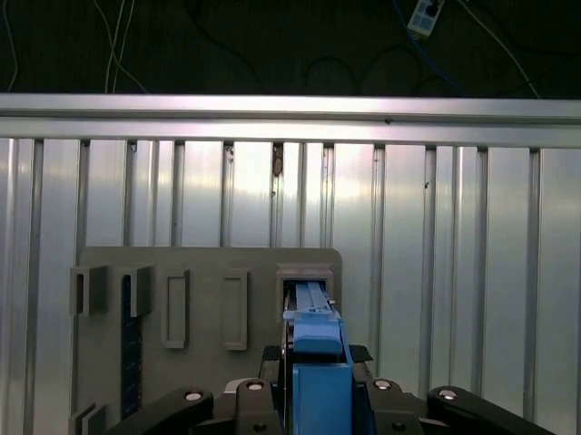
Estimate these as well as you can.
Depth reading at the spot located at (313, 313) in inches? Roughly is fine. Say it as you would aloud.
Six inches
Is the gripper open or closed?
Closed on a blue object.
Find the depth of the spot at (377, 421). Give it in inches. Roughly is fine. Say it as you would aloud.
Four inches
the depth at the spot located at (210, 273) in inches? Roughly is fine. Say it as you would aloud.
Eleven inches
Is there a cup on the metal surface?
No, there is no cup on it.
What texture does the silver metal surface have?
It has long parallel grooves running along it.
